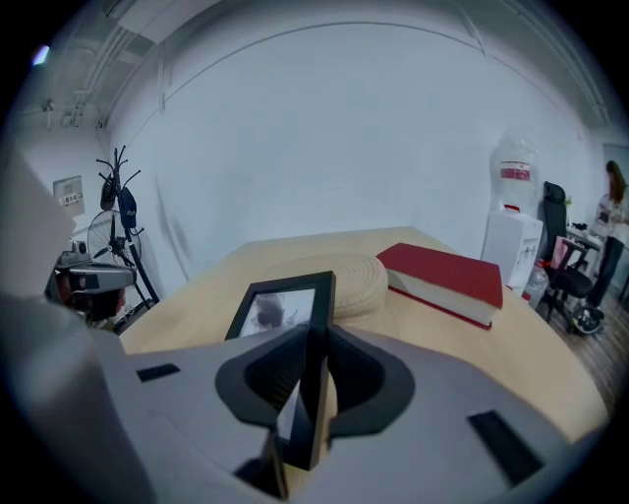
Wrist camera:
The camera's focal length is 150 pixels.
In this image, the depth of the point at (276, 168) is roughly 29.2 inches.
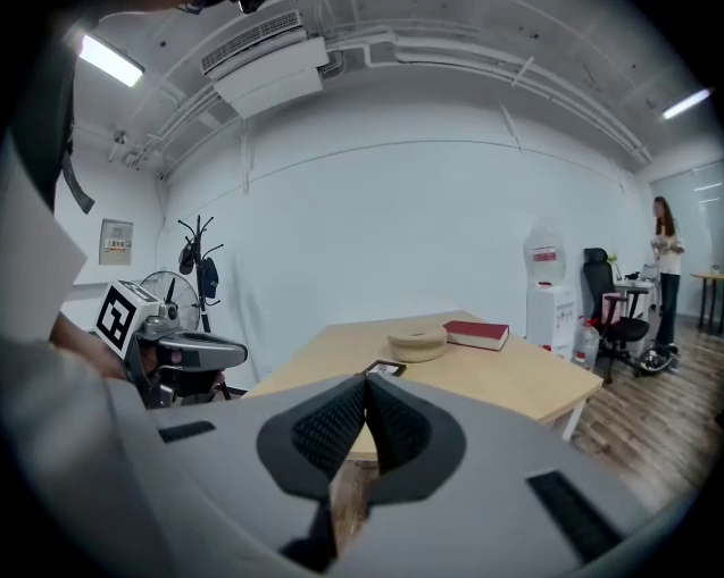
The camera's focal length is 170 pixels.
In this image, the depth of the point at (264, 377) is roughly 56.3 inches.
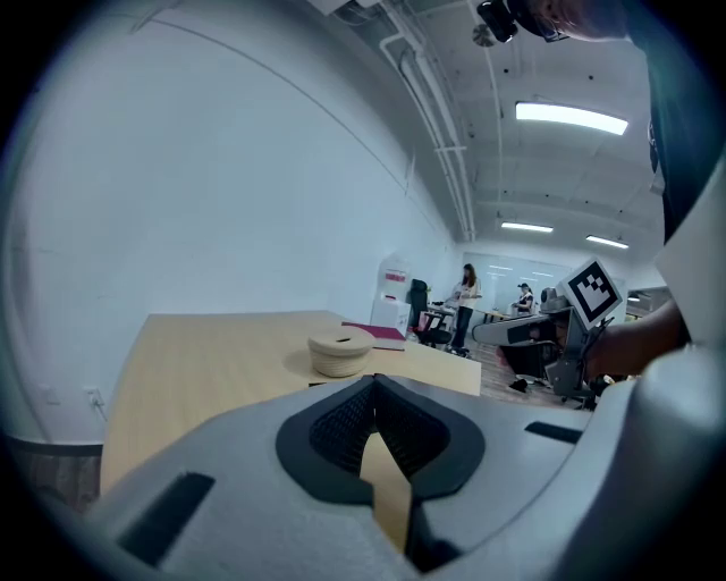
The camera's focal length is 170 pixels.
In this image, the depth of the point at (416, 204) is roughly 87.6 inches.
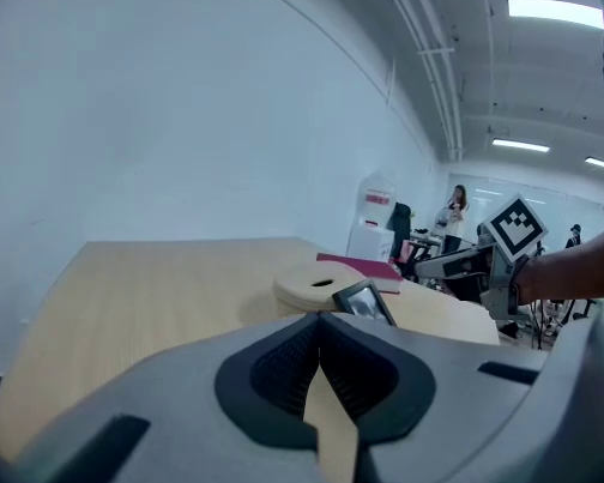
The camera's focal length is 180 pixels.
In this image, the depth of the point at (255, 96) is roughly 27.2 inches.
